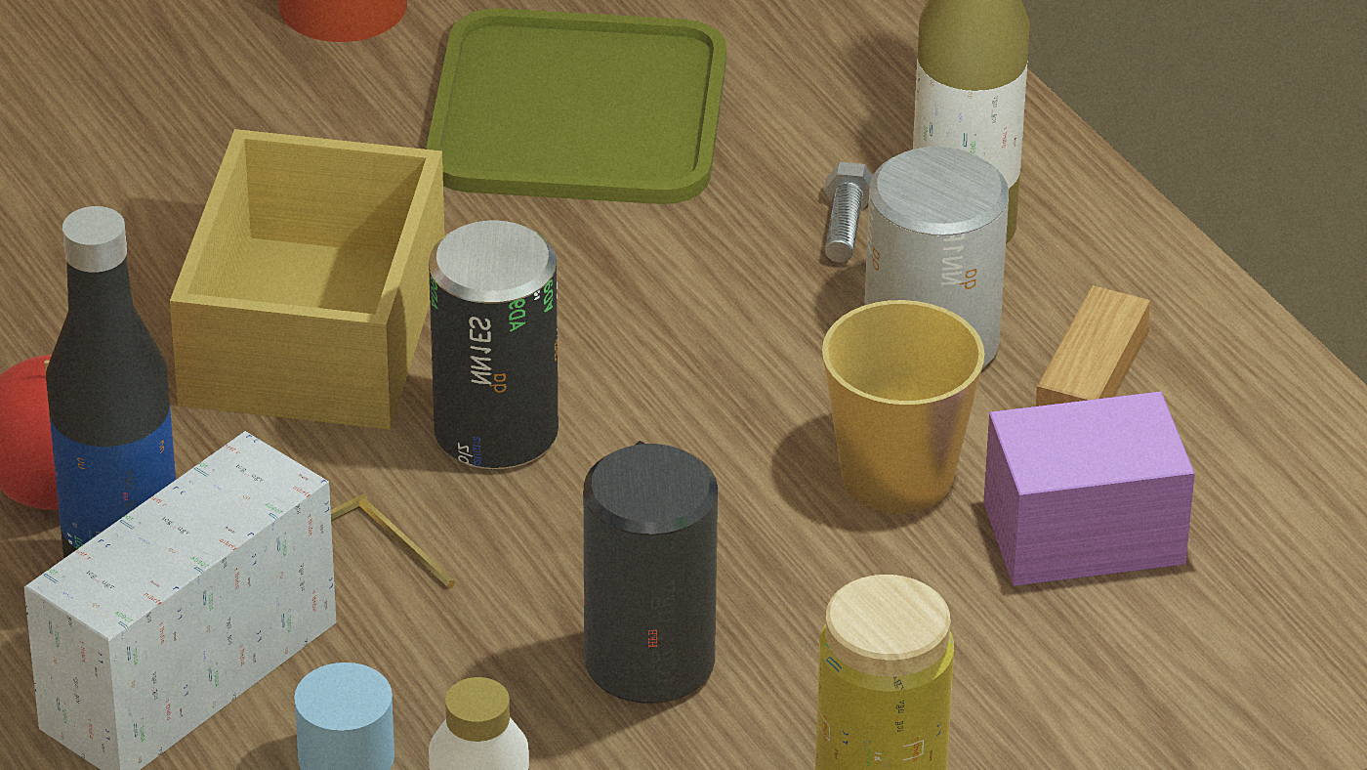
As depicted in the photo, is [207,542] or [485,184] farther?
[485,184]

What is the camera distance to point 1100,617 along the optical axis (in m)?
2.54

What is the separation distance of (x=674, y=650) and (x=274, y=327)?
0.30 meters

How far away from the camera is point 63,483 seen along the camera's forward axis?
249.2 cm

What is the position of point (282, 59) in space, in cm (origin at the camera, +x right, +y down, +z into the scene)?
(-23.3, -19.0, 289.8)

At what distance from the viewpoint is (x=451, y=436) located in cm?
261.5

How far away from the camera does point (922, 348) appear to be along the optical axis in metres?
2.61

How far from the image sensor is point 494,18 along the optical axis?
9.564 feet

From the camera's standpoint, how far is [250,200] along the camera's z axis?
2.75m

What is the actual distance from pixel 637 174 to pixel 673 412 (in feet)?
0.67

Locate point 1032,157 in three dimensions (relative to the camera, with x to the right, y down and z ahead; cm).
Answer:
(19.9, -12.9, 283.2)

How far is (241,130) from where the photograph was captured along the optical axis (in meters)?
2.73

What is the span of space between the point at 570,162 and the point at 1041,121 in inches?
10.76

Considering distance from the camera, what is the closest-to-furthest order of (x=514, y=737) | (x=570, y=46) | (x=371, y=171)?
(x=514, y=737)
(x=371, y=171)
(x=570, y=46)

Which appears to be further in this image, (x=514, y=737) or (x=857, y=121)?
(x=857, y=121)

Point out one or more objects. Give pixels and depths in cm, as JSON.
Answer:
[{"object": "can", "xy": [649, 573], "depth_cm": 242.8}, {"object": "bin", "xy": [308, 279], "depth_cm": 273.9}]

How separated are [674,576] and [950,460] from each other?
0.22 m

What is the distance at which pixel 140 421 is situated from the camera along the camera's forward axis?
8.067 ft
